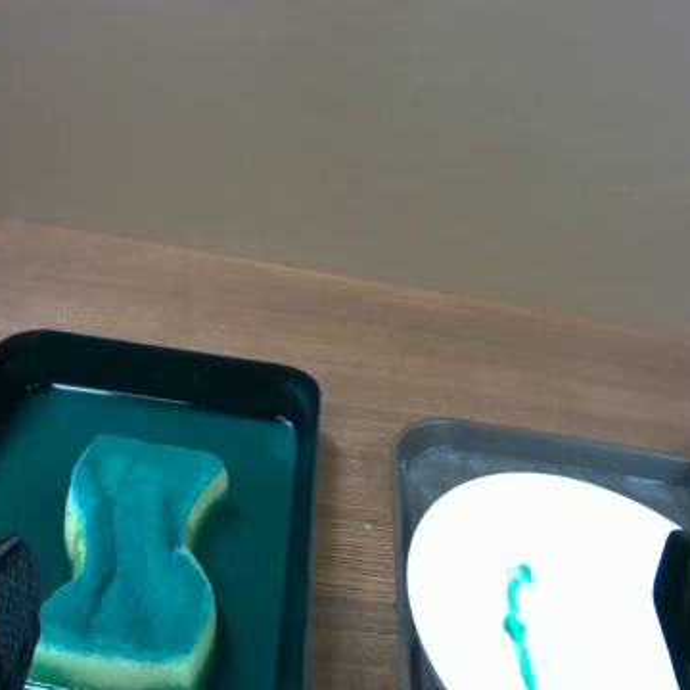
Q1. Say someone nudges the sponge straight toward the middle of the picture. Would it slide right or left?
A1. right

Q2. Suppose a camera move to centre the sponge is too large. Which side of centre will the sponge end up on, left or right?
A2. right

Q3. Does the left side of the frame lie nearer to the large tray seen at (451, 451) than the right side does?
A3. no

